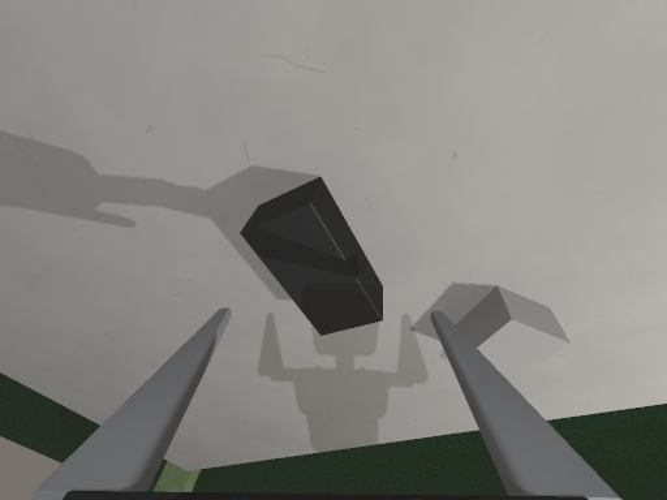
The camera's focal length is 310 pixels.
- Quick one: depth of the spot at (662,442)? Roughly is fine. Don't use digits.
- one hundred sixty-four centimetres
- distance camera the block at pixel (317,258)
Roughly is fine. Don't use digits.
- fifteen centimetres
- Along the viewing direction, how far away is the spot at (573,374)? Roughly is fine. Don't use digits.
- twenty-two centimetres
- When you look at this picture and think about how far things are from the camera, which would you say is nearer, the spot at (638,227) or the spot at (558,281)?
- the spot at (638,227)
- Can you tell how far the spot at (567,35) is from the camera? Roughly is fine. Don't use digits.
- eleven centimetres
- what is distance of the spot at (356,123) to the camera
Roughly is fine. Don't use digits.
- fourteen centimetres
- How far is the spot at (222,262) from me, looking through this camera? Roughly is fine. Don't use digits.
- twenty centimetres
